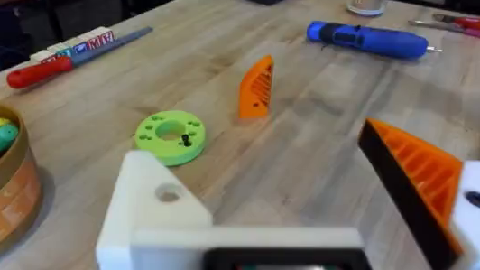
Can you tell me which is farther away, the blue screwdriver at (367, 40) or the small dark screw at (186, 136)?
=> blue screwdriver
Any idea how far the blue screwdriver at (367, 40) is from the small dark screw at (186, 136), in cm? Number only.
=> 39.9
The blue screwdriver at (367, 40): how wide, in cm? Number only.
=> 4.5
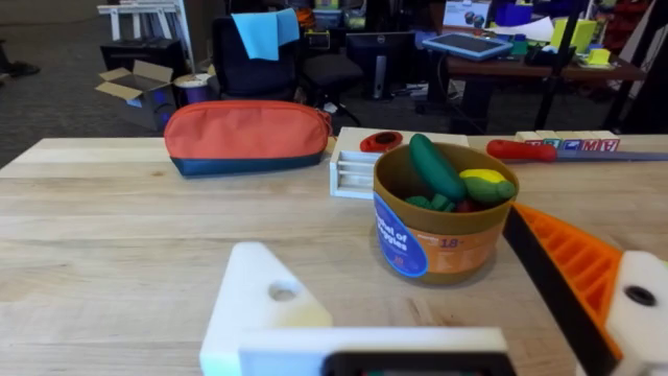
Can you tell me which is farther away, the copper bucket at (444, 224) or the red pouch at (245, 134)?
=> red pouch
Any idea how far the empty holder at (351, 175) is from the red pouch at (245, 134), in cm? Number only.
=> 16.6
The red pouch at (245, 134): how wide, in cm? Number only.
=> 10.4
